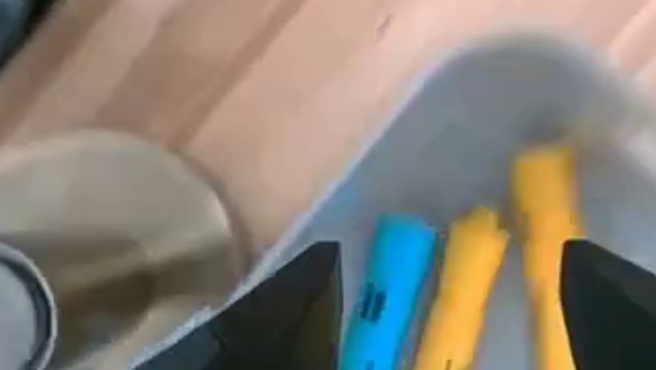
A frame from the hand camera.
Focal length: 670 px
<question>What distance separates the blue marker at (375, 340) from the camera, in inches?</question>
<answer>8.1</answer>
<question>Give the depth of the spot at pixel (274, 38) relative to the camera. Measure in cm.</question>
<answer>22.5</answer>
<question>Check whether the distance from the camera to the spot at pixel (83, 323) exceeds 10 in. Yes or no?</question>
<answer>no</answer>
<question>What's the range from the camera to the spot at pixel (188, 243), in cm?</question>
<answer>22.7</answer>
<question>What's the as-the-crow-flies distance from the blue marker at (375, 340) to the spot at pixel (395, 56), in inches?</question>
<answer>3.6</answer>
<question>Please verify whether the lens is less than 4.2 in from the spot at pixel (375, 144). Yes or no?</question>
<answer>no</answer>
